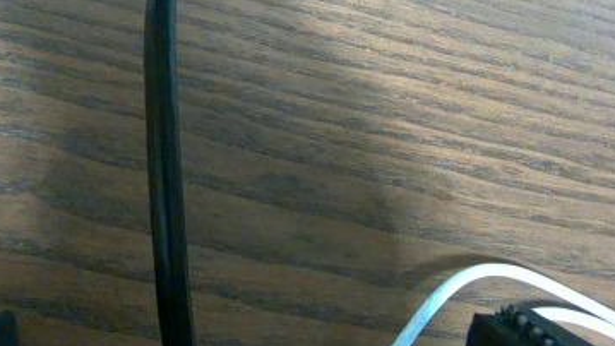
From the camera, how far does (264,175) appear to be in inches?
5.13

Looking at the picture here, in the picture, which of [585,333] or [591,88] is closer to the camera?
[585,333]

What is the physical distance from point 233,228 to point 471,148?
72 mm

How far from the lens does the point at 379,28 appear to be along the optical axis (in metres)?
0.157

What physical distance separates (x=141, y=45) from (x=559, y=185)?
12.1 cm

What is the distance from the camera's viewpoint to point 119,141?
11.9 centimetres

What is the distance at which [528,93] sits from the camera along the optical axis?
0.566 ft

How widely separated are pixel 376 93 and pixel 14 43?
9.0 cm

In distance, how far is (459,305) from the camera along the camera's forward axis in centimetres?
14.2

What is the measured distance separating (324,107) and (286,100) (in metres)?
0.010

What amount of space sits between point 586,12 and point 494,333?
14.7cm

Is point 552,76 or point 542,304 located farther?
point 552,76

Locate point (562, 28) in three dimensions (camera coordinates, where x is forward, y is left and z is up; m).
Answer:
(0.187, -0.082, 0.047)

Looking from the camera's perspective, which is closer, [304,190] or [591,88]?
[304,190]

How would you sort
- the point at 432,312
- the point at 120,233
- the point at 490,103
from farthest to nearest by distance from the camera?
the point at 490,103 → the point at 432,312 → the point at 120,233

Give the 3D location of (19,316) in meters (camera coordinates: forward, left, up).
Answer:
(0.102, 0.055, -0.027)

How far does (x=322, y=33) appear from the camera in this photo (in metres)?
0.149

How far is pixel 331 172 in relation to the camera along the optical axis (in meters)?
0.138

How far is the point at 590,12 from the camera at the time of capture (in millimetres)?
195

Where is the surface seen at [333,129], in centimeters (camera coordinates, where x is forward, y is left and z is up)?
(14.2, -0.6, 1.1)

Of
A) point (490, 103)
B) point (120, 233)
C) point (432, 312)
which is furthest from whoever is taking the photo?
point (490, 103)

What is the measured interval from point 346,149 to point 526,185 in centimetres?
5.5

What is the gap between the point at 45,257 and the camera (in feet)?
0.349
